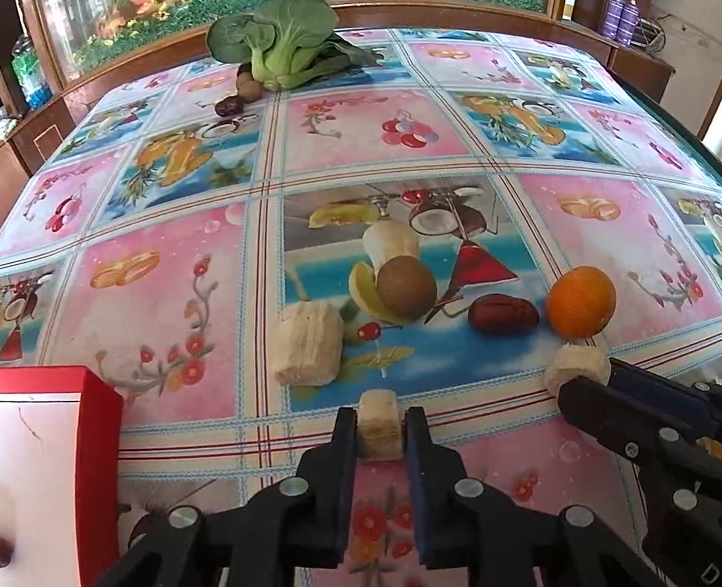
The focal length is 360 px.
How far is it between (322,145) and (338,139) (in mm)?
12

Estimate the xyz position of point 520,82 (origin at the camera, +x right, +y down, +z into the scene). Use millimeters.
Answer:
(167, -234, 316)

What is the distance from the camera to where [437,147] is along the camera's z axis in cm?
22.2

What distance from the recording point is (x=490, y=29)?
0.913 metres

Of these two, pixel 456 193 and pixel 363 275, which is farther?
pixel 456 193

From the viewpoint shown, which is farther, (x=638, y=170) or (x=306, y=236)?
(x=638, y=170)

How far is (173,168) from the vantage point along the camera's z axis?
229 mm

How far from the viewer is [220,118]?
27.2cm

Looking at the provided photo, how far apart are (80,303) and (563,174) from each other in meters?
0.310

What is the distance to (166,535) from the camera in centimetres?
5.3

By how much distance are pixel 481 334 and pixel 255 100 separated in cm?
28.2

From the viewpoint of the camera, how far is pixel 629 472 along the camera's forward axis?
0.323 ft

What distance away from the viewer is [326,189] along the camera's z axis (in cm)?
19.6

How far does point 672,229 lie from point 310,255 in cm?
24.4

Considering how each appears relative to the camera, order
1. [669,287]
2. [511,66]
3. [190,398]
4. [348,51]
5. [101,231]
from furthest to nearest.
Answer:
[511,66] → [348,51] → [101,231] → [669,287] → [190,398]

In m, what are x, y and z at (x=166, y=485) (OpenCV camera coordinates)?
(-0.074, 0.069, 0.106)

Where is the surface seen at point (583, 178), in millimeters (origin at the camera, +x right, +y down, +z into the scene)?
(151, -84, 206)

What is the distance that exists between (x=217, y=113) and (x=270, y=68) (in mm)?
62

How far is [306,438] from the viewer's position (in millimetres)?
118

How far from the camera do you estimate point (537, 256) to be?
0.164m

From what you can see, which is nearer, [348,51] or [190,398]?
[190,398]

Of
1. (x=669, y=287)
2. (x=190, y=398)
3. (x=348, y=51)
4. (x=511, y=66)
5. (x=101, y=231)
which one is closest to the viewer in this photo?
(x=190, y=398)

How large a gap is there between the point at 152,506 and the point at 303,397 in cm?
7.5
